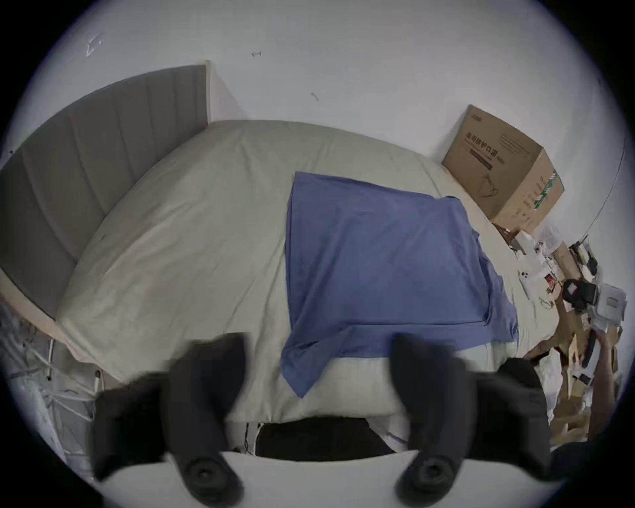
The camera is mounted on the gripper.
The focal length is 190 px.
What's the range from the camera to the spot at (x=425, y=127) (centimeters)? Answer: 85.3 centimeters
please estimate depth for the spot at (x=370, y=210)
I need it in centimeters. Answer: 44.3 centimeters
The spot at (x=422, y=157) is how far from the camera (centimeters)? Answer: 92.9 centimeters
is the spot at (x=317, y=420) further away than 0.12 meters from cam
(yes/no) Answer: yes
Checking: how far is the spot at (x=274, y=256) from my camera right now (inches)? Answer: 12.4 inches
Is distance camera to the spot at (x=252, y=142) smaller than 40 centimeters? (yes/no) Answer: no
